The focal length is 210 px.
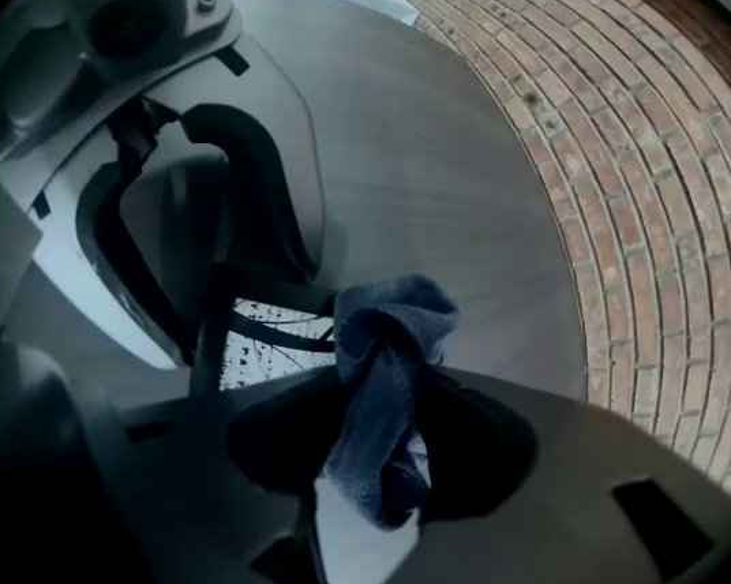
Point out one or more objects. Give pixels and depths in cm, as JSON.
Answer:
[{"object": "cloth", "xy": [385, 373], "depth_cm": 9.2}]

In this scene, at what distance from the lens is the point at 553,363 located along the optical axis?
0.24 meters

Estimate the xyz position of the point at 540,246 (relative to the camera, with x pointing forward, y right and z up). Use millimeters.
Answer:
(272, 294, 70)

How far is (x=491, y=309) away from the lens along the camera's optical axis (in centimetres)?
19.4

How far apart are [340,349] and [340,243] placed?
77 millimetres

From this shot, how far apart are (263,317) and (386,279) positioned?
0.09 meters

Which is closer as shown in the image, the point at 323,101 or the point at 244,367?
the point at 244,367

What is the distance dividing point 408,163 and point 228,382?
0.23 metres

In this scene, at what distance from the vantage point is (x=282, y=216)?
0.278 ft

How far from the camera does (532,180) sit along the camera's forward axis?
0.32 meters

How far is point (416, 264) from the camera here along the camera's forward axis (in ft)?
0.54

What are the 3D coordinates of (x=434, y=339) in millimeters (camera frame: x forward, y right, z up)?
(92, 32, -22)

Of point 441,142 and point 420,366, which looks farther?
point 441,142

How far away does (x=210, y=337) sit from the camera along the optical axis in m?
0.10

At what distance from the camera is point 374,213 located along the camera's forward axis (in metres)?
0.16

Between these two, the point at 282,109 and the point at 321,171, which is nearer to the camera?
the point at 282,109

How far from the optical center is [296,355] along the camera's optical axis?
114 millimetres

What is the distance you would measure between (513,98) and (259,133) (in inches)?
26.22
